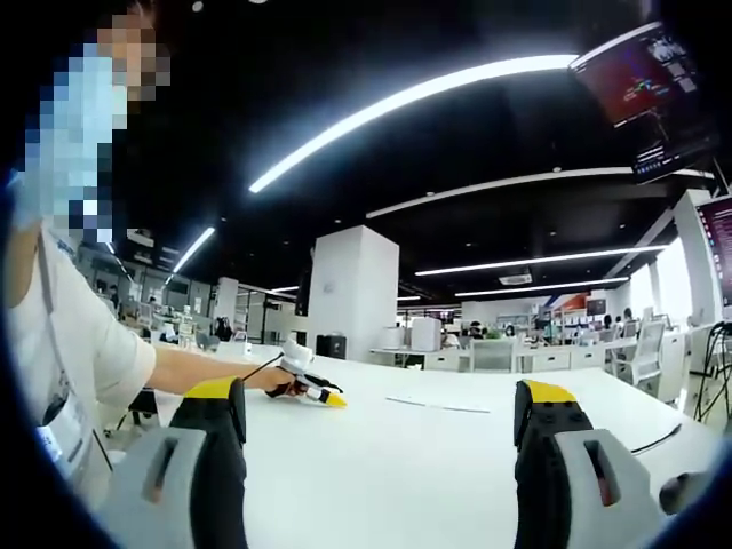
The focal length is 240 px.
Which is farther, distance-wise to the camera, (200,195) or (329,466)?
(200,195)

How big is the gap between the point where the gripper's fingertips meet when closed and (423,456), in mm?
262

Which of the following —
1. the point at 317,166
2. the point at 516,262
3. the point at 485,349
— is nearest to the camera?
the point at 485,349

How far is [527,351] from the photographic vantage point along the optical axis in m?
2.17

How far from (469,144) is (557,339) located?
16.298 feet

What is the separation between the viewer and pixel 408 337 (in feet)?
10.32

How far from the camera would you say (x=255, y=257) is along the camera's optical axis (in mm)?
5071

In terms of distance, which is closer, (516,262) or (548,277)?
(516,262)

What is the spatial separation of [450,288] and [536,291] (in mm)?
2428

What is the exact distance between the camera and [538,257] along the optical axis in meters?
4.38

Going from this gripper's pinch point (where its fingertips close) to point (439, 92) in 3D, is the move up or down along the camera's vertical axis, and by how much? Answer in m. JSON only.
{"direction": "up", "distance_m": 1.477}

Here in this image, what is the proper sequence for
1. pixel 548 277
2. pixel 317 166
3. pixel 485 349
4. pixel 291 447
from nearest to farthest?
pixel 291 447 < pixel 485 349 < pixel 317 166 < pixel 548 277

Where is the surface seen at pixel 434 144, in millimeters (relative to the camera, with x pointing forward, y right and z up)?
(2230, 575, 1429)

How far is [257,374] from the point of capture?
0.47m

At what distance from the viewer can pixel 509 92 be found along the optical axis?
4.626 ft

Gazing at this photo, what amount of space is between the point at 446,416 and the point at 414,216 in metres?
3.44

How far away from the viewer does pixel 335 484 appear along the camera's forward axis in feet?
0.66

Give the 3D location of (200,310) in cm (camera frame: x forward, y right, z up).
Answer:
(521.4, -485.8, -83.7)

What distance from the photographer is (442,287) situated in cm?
571.5

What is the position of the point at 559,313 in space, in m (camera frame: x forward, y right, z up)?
(4.765, 4.486, -0.854)

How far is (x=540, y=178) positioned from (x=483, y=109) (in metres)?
1.19

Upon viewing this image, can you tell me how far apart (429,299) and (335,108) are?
178.46 inches

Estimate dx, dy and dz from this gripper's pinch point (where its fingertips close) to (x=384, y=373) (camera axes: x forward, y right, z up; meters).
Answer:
(0.976, 0.014, -0.396)

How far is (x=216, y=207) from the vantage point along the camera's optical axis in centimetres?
323.1

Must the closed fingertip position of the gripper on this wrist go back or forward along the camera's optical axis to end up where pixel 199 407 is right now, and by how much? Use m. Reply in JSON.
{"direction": "back", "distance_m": 0.062}

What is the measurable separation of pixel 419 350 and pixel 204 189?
3.83m
